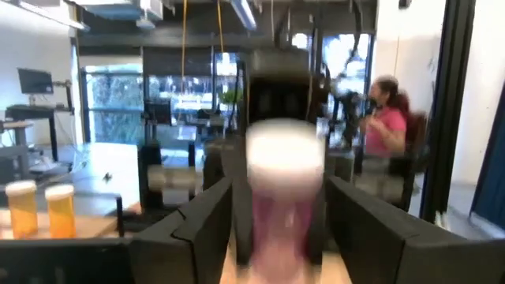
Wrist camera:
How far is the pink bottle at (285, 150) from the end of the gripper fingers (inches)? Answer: 0.9 in.
